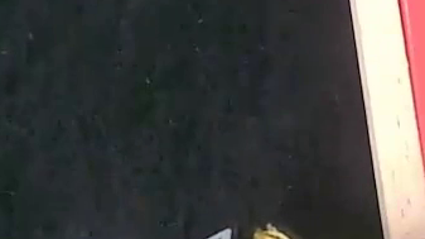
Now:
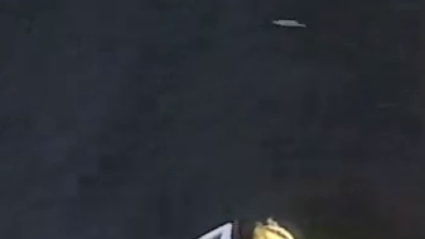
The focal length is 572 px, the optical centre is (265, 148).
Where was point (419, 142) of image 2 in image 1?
[268, 51]
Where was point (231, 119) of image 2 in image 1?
[71, 67]
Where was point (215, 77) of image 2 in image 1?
[45, 25]
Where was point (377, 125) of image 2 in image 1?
[223, 42]
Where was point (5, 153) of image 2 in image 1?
out of view
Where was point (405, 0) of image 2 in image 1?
out of view
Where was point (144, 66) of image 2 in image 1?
out of view
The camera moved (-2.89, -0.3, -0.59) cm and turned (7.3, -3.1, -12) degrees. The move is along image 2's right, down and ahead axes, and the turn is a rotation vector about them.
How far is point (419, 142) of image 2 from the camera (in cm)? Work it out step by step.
In image 1: (268, 51)
Lens distortion: small
Without the rotation = (268, 51) rotated by (-7.3, 3.1, 12) degrees = (311, 130)
Shift in x = 311 − 419 = -108 px
Pixels from centre = 311 − 265 = 46 px
Depth = (focal length × move right − pixels from centre × move ahead) / shift = (572 × (-2.89) − 46 × (-0.59)) / (-108) = (-1653.08 − (-27.14)) / (-108) = -1625.94 / (-108) = 15.1 cm
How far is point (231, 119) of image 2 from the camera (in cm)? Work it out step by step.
In image 1: (71, 67)
Lens distortion: small
Without the rotation = (71, 67) rotated by (-7.3, 3.1, 12) degrees = (120, 106)
Shift in x = 120 − 231 = -111 px
Pixels from centre = 120 − 265 = -145 px
Depth = (focal length × move right − pixels from centre × move ahead) / shift = (572 × (-2.89) − (-145) × (-0.59)) / (-111) = (-1653.08 − 85.55) / (-111) = -1738.63 / (-111) = 15.7 cm
